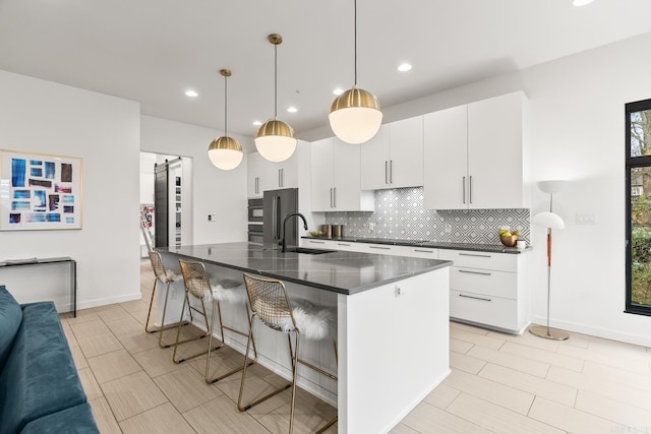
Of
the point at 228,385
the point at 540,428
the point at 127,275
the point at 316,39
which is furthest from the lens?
the point at 127,275

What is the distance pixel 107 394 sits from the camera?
221cm

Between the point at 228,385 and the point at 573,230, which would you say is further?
the point at 573,230

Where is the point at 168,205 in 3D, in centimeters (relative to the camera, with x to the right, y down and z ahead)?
(-346, -25, 702)

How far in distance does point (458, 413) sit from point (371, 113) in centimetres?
201

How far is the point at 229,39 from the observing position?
9.80 feet

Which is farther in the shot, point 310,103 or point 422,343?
point 310,103

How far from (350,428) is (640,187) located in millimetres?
3581

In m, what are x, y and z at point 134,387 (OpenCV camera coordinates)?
(-1.38, 1.23, 2.30)

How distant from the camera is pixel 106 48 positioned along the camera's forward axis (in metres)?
3.16

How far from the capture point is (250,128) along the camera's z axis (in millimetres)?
6090

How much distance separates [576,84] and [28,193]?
6340 mm

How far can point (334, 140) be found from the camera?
520 centimetres

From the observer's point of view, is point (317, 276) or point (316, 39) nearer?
point (317, 276)

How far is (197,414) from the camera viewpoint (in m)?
1.99

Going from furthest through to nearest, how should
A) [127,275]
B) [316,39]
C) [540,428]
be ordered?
[127,275]
[316,39]
[540,428]

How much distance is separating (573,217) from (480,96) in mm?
1757

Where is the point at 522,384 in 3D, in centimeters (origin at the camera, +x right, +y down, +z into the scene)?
(144, 122, 233)

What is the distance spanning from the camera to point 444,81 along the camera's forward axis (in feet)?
13.0

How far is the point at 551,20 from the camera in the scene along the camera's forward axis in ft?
8.96

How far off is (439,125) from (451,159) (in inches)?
17.7

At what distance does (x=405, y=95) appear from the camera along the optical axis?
4430 mm

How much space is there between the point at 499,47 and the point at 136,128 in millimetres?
4756
